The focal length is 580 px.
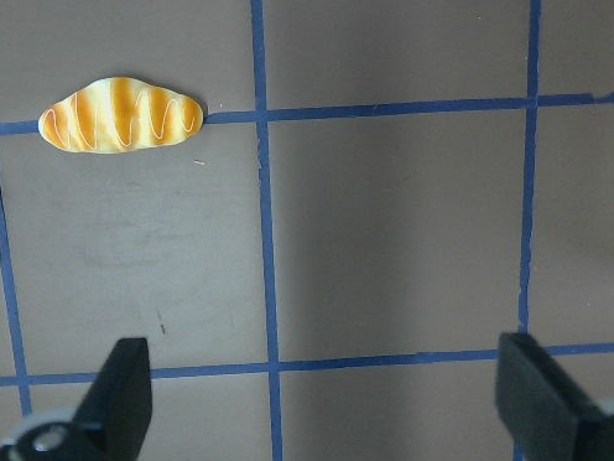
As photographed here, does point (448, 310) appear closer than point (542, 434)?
No

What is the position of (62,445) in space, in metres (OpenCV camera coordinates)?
(-0.041, 0.036, 0.096)

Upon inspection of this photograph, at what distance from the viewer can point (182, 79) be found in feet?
1.62

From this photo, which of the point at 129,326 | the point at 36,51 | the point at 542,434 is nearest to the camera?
the point at 542,434

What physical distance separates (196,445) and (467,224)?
0.34 m

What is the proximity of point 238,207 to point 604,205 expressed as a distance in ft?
1.11

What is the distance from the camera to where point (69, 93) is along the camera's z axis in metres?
0.49

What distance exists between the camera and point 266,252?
535mm

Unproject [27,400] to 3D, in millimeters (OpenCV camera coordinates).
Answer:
(-269, 164, 554)

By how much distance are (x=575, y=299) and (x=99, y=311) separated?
45.0cm

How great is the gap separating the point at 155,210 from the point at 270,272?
120mm

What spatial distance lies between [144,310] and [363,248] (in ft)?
0.70

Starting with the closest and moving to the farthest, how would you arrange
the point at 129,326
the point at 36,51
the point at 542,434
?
the point at 542,434
the point at 36,51
the point at 129,326

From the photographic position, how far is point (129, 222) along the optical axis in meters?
0.52

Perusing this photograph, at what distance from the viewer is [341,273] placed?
1.787 feet

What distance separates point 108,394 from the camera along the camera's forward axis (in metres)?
0.11

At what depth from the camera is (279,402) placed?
1.874 feet

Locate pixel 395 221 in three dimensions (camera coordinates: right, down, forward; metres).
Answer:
(0.081, -0.009, 0.536)

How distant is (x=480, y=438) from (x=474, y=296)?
5.87 inches

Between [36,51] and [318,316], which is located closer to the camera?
[36,51]

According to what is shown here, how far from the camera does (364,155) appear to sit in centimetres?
52.0

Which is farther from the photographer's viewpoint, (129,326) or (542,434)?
(129,326)

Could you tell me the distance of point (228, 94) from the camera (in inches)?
19.67
